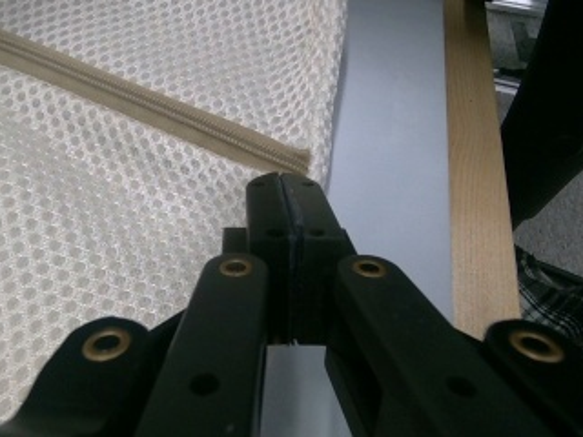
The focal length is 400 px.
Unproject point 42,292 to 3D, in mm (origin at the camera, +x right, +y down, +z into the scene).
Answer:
(-67, 20, 101)

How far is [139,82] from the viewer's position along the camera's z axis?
0.14 meters

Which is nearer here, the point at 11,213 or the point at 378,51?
the point at 11,213

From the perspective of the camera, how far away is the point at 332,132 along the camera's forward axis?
13.7cm

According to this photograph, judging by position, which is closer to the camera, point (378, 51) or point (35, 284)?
point (35, 284)

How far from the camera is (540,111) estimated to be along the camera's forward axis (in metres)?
0.29

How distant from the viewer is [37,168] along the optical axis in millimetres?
112

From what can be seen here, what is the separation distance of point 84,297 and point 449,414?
0.306 ft

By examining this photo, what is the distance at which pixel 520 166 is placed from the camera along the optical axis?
12.96 inches

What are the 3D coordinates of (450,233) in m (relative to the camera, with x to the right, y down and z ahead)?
(0.049, 0.005, 0.128)

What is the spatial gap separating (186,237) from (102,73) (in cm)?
6.8

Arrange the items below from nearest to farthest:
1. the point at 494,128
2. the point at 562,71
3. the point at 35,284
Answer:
the point at 35,284, the point at 494,128, the point at 562,71

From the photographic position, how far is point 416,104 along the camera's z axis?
0.15 metres

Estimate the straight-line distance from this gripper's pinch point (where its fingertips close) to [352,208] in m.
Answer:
0.02

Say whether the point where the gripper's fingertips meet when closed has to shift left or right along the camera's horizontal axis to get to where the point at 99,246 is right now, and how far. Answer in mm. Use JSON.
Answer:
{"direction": "left", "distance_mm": 54}

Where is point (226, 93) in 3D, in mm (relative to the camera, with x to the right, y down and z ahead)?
(-23, -45, 140)

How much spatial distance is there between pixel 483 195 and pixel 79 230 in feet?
0.43

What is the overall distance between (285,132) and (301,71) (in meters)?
0.03

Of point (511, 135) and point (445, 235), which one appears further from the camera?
point (511, 135)

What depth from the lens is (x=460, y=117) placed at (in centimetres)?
15.5

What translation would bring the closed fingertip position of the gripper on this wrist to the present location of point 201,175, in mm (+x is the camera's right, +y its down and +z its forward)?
(-27, -15, 9)

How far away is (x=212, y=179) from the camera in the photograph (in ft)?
0.40

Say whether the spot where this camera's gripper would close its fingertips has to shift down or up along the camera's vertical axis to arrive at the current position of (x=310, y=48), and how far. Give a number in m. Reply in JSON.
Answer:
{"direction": "up", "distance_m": 0.067}

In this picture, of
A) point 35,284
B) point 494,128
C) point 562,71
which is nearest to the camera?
point 35,284

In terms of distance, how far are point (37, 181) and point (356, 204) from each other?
97mm

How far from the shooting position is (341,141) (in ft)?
0.45

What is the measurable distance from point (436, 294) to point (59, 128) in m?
0.13
